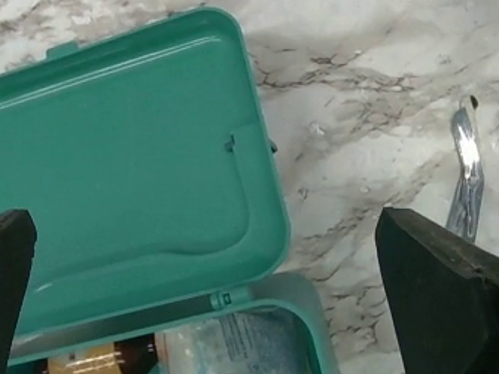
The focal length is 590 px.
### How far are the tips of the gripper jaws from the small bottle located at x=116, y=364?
Distance is 26.2 cm.

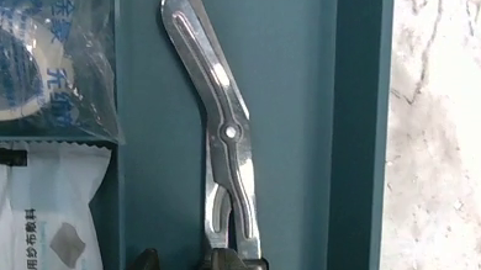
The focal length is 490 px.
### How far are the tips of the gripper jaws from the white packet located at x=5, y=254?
Distance is 5.4 cm.

